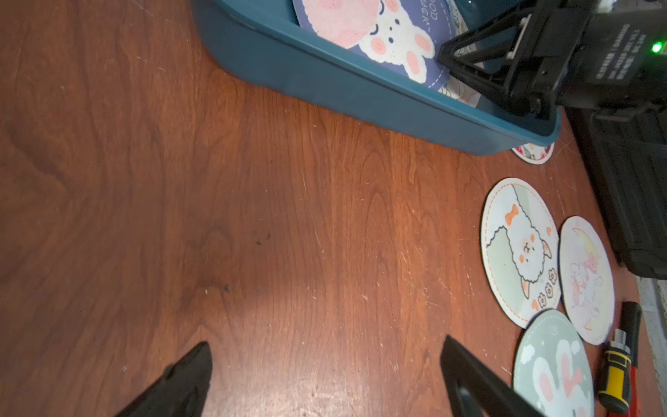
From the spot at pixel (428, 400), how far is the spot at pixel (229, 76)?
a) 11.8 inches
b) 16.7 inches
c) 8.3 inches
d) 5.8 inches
a)
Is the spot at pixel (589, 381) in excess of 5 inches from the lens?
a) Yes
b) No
a)
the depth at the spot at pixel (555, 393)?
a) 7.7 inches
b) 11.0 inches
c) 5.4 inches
b)
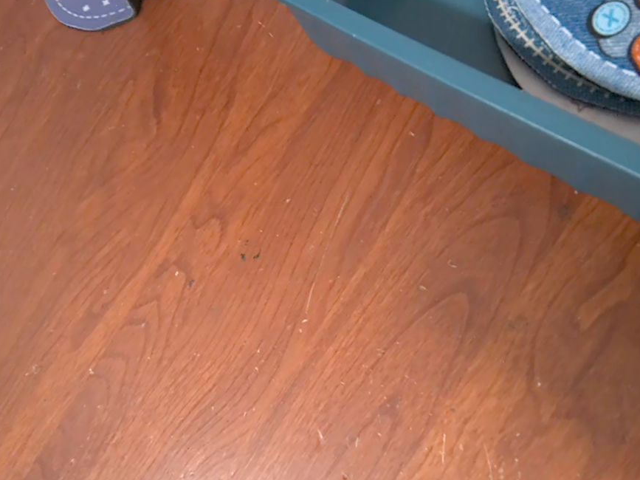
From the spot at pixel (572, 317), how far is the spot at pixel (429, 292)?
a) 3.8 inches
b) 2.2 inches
b)
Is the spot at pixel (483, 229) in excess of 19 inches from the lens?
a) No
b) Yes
a)
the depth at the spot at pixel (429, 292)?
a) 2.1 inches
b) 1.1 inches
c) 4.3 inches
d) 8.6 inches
d)
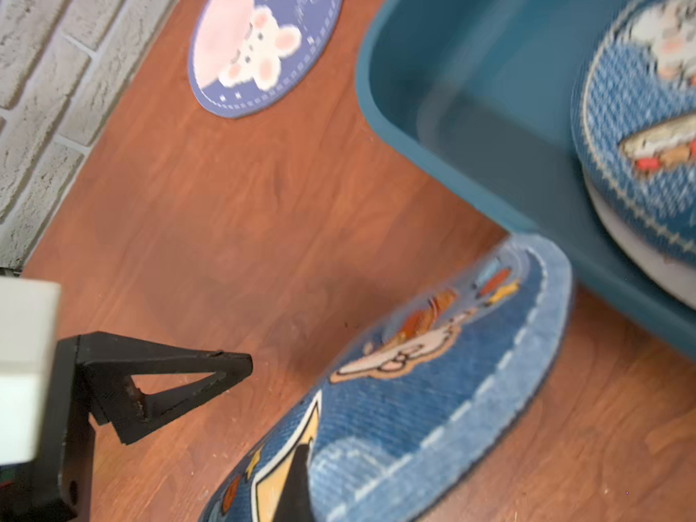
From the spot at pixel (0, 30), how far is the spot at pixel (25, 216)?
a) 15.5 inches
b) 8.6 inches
b)
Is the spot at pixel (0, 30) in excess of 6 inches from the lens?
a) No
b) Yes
b)
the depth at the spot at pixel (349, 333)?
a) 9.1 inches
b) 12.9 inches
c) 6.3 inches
a)
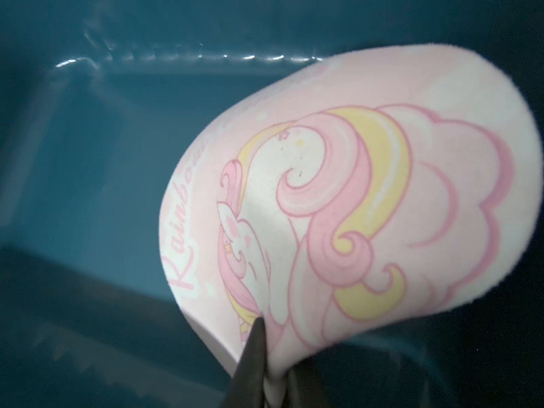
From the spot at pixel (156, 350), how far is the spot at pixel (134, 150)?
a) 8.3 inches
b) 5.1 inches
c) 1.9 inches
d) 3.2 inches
b)
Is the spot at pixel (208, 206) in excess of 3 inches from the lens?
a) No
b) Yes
b)
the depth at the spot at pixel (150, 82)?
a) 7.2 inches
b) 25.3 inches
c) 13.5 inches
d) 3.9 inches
a)
